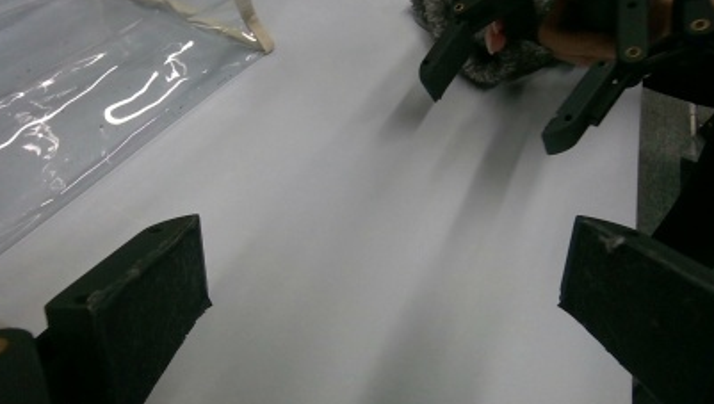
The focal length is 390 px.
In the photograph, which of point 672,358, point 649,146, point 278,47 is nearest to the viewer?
point 672,358

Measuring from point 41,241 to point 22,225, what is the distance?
1.6cm

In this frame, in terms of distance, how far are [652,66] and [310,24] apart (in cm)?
24.5

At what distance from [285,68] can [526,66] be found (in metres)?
0.18

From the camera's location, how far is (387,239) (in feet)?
0.68

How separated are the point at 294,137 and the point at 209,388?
0.485 feet

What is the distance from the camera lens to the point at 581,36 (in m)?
0.21

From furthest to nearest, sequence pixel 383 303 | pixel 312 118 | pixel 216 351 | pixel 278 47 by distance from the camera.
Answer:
pixel 278 47 > pixel 312 118 > pixel 383 303 > pixel 216 351

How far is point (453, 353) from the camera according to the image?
0.570 ft

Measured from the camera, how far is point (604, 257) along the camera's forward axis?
3.14 inches

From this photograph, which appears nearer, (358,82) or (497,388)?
(497,388)

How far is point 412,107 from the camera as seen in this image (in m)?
0.27

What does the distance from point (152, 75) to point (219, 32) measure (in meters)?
0.07

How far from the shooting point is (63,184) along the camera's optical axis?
0.679ft

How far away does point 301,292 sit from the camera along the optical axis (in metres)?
0.18

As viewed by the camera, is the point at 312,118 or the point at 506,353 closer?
the point at 506,353

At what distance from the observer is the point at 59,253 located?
18.4 cm

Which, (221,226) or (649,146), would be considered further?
(649,146)

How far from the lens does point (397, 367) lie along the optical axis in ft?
0.55

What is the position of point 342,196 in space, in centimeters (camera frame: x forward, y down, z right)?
(22.0, -0.3, -0.8)

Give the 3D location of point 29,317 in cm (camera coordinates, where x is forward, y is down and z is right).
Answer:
(16.5, 5.1, -14.4)

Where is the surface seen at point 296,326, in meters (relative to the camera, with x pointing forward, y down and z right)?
(0.174, 0.057, -0.028)
